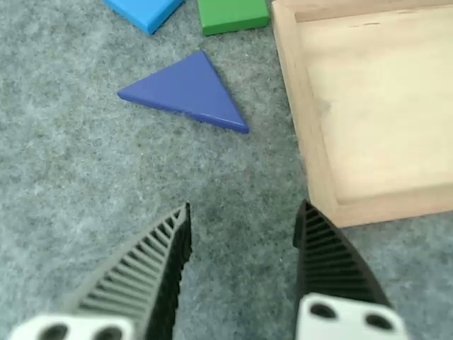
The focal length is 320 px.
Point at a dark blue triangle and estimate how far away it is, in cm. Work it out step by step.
Location: (185, 91)
Endpoints: (182, 113), (200, 50)
Span in the image = sqrt((200 - 182)^2 + (113 - 50)^2) = 66 px
True span ≈ 2.8 cm
Depth = focal length * true span / span in the image = 320 * 2.8 / 66 = 13.6 cm
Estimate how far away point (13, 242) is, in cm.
11.7
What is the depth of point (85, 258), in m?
0.116
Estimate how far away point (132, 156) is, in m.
0.126
